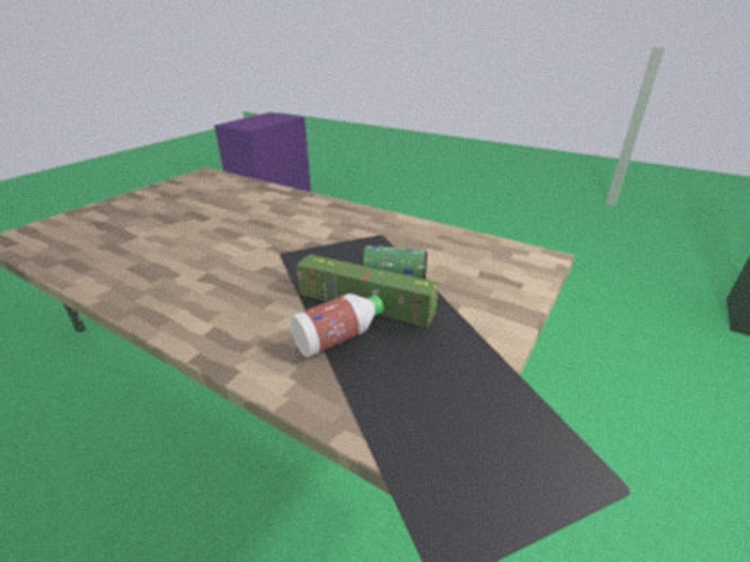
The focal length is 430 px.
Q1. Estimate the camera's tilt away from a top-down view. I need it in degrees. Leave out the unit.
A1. 58

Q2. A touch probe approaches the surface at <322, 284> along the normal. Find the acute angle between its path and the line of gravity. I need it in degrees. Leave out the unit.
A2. 90

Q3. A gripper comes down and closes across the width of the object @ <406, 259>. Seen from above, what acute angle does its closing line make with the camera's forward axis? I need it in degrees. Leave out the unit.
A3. 9

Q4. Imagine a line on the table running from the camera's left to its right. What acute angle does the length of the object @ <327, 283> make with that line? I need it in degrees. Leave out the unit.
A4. 24

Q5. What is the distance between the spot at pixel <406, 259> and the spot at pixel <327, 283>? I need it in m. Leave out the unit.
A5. 0.151

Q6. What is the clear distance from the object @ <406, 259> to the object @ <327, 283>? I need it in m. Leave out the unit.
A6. 0.029

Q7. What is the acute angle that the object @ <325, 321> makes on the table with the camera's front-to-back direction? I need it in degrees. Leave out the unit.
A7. 55

